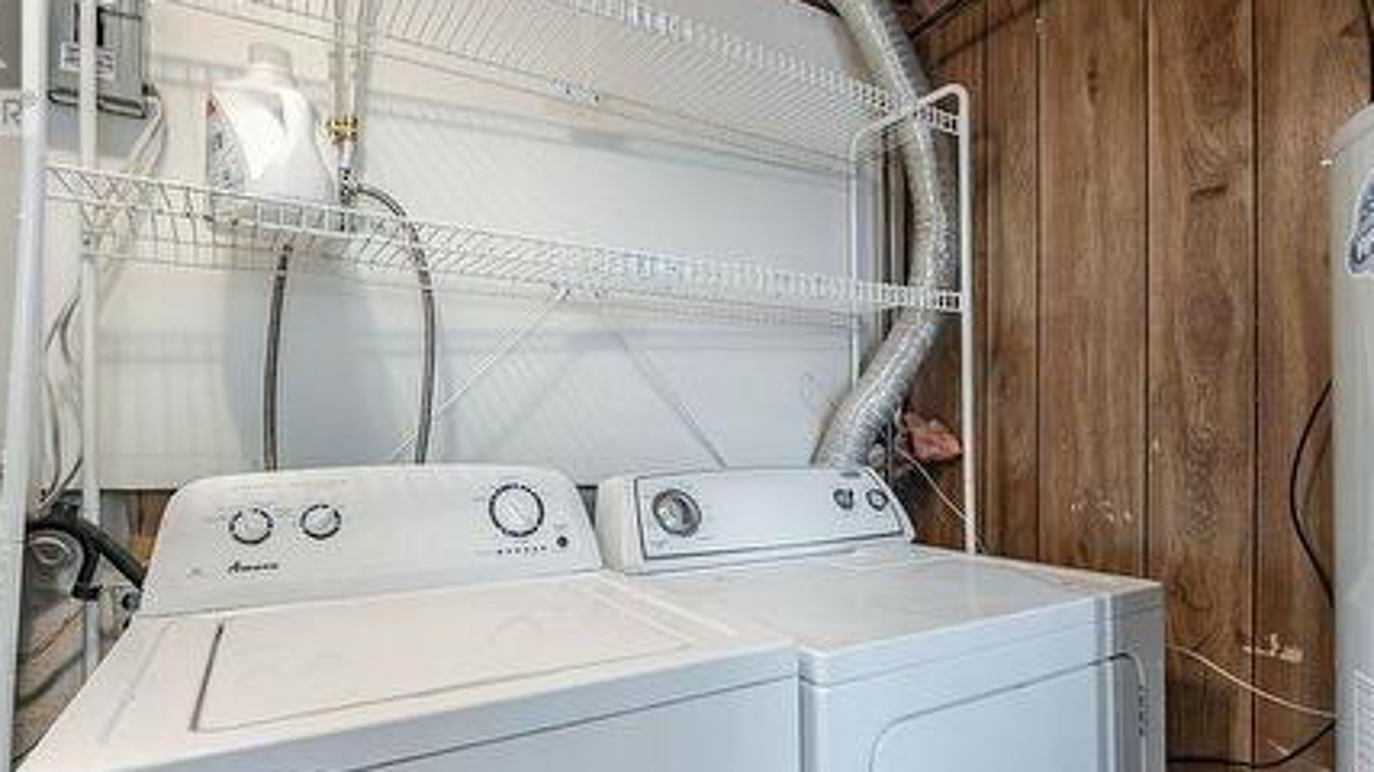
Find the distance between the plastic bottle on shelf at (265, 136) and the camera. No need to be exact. 137cm
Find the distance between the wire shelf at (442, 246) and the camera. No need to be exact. 175cm
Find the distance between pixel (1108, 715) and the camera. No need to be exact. 141cm
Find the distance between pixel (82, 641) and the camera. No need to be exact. 145cm
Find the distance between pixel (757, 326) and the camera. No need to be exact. 220cm
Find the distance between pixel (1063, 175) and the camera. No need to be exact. 198cm
